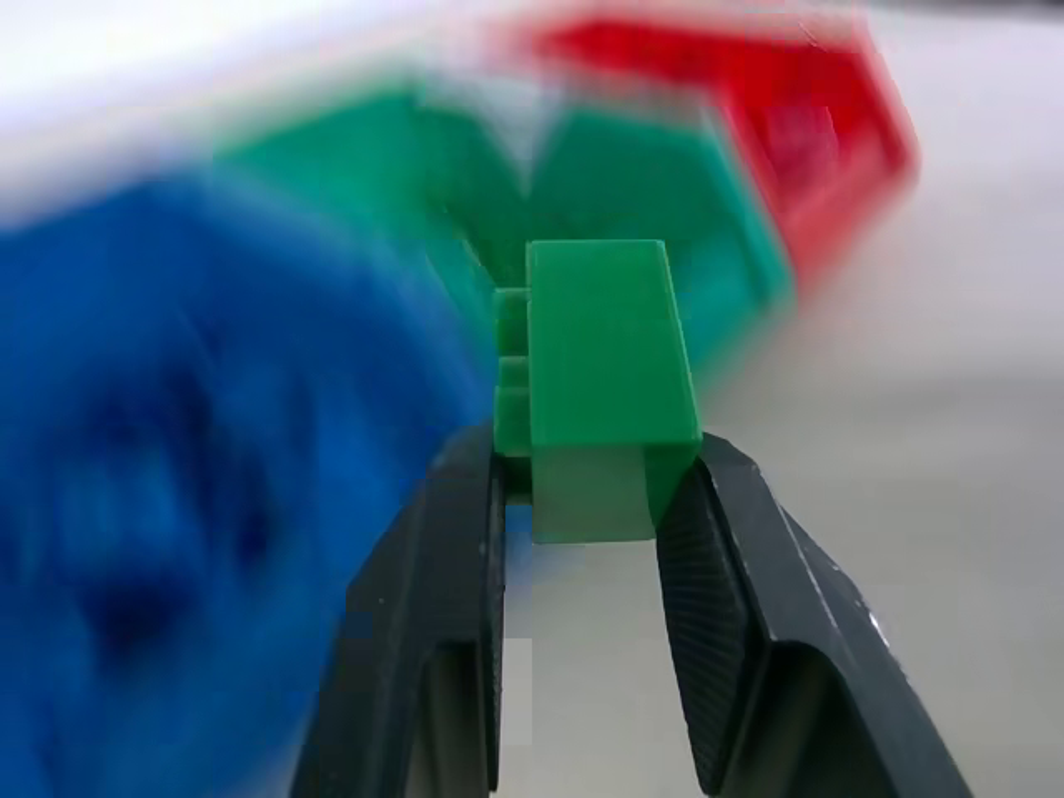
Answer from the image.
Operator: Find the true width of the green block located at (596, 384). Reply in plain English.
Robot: Around 2.5 cm, I'd say.
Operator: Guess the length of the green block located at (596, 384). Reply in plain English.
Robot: 4.3 cm or so.
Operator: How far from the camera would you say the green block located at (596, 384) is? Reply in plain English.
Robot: About 7.9 cm from the camera.
